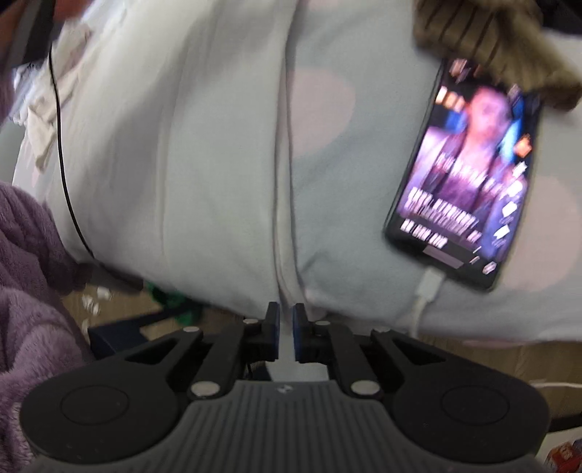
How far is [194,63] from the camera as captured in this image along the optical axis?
7.97 inches

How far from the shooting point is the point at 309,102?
0.16 m

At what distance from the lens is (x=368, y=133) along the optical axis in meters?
0.14

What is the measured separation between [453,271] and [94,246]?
0.33 meters

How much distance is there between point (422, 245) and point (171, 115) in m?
0.22

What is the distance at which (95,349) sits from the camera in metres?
0.30

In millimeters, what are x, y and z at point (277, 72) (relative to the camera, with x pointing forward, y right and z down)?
(167, -6, -124)

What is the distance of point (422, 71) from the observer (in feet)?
0.43

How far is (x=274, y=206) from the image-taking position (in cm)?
16.3

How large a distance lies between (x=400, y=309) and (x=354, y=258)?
0.04m

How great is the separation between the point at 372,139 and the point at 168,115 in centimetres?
17.6

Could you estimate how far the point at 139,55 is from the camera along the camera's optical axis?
0.25 metres

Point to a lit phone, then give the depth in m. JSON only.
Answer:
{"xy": [469, 174], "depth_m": 0.116}

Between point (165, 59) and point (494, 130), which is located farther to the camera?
point (165, 59)

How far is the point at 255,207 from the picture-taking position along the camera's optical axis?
167mm

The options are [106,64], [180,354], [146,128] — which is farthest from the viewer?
[106,64]

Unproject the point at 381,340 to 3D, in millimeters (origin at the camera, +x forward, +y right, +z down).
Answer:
(80, 30, 30)

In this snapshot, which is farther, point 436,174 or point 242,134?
point 242,134
